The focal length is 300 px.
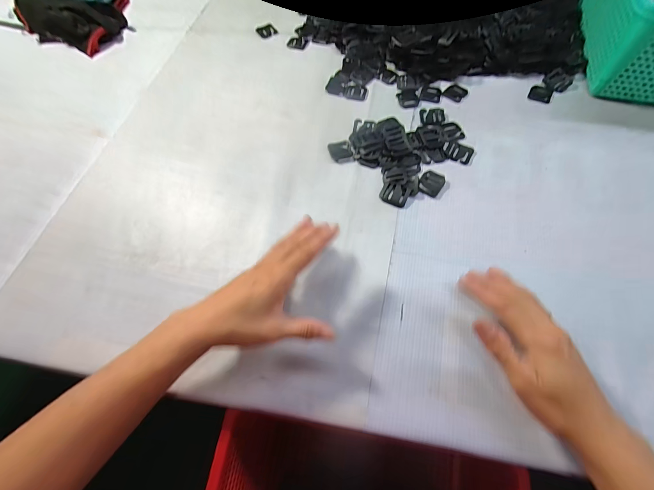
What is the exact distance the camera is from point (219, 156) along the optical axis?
438 millimetres

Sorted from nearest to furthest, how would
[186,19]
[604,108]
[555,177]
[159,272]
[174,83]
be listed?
[159,272], [555,177], [604,108], [174,83], [186,19]

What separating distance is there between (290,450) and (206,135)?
457mm

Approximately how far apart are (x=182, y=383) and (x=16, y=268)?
26.3 cm

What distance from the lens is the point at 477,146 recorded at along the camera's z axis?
0.415 meters

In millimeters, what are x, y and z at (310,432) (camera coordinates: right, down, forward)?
(-22, 251, 403)

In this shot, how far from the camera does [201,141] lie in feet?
1.482

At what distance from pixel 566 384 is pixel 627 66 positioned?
1.426 feet

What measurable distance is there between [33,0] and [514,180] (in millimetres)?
894

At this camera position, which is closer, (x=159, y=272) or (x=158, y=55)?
(x=159, y=272)

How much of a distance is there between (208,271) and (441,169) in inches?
12.67

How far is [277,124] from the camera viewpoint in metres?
0.457

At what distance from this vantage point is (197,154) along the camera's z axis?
0.443 meters

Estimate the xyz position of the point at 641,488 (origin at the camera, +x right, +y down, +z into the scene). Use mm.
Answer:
(207, 160, 199)

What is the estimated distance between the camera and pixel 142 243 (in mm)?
370

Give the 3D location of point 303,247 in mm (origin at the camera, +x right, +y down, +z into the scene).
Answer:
(-22, 2, 289)

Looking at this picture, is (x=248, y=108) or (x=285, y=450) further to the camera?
(x=248, y=108)

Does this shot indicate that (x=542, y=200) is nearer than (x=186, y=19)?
Yes

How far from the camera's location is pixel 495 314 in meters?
0.259

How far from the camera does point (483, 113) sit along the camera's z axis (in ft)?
1.462

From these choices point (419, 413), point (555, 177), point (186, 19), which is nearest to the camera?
point (419, 413)

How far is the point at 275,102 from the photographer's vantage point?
0.478 metres

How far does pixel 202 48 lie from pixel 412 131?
42.4cm
